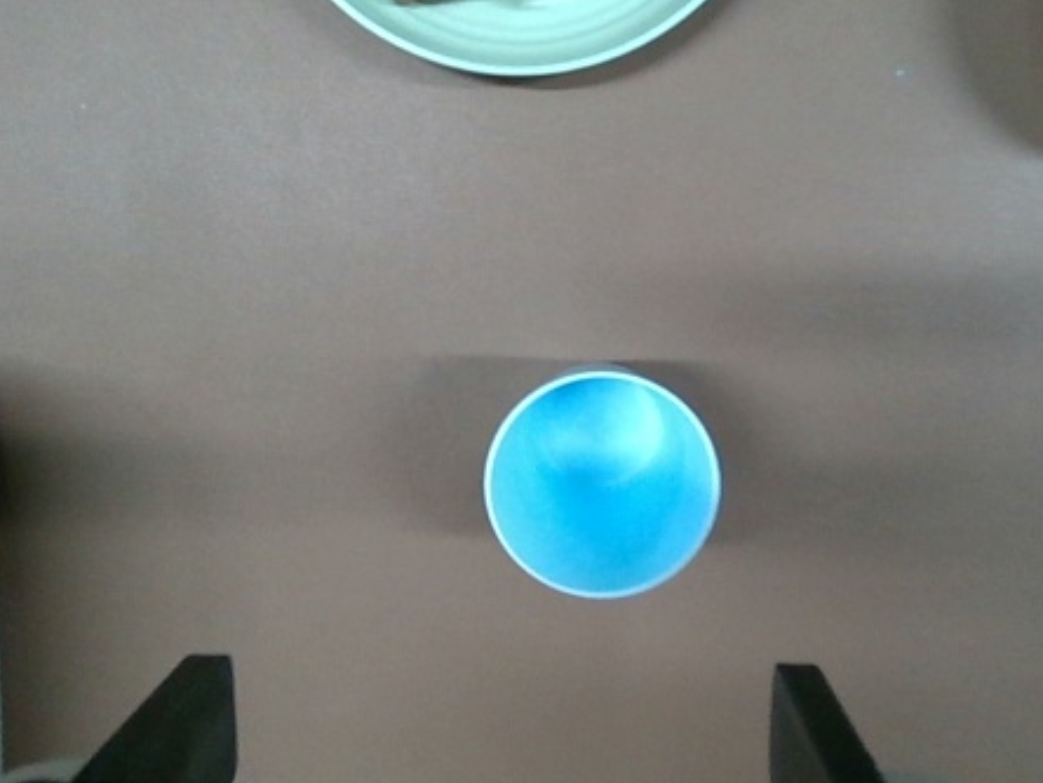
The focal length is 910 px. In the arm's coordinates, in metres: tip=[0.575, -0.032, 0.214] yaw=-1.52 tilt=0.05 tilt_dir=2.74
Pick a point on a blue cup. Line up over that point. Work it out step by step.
Blue cup: pixel (604, 473)
Spot straight below the gripper: (547, 451)
Gap right in the image ≈ 0.023 m
Gap up in the image ≈ -0.011 m
Image right, in the arm's axes = (cos(yaw), sin(yaw)) = (cos(-1.52), sin(-1.52)) = (0.051, -0.999)
Image up, in the arm's axes = (-sin(yaw), cos(yaw)) = (0.999, 0.051)
Move = gap right · image right + gap up · image up = 0.023 · (0.051, -0.999) + (-0.011) · (0.999, 0.051) = (-0.010, -0.024) m
New position = tip + move = (0.575, -0.032) + (-0.010, -0.024) = (0.565, -0.056) m
Distance to move = √((-0.010)² + (-0.024)²) = 0.026 m
Lined up before the move (within 0.02 m)? 0.026 ≥ 0.02, so no
